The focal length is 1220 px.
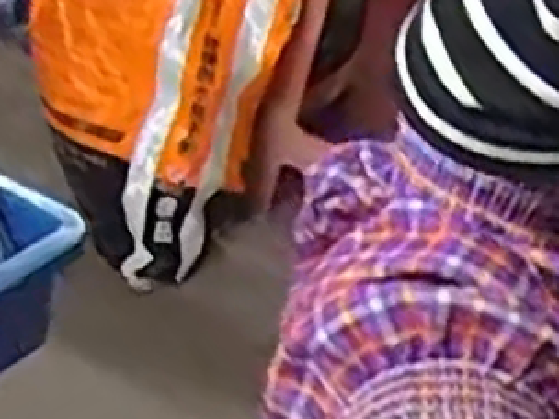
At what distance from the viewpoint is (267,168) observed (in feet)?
5.024

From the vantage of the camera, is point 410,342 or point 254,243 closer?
point 410,342

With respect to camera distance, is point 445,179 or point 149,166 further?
point 149,166

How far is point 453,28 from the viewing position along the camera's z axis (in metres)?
0.309

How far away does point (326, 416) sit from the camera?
0.361 m

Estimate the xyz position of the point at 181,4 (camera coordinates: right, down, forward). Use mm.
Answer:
(-111, -231, 1369)

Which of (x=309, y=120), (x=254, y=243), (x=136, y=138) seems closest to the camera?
(x=136, y=138)

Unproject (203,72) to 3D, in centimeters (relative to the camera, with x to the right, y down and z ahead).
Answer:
(-8.7, -15.7, 139.0)

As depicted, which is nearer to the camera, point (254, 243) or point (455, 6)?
point (455, 6)

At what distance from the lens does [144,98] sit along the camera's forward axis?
1.464m

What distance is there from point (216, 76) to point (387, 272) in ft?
3.477

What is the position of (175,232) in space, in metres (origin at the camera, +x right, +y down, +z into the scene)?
(-0.121, 0.027, 1.422)

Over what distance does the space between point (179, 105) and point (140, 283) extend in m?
0.214

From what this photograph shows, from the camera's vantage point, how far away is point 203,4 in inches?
54.42

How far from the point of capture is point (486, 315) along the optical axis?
33.4 centimetres

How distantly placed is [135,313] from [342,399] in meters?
1.022

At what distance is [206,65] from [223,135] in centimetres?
8.3

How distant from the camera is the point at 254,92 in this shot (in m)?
1.436

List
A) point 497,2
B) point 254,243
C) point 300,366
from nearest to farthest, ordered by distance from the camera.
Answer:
1. point 497,2
2. point 300,366
3. point 254,243

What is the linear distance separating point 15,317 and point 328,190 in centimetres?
23.2

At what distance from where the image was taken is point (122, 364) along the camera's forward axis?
1.269 m

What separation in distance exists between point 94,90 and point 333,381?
3.912 feet

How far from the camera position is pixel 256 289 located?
1.494 meters
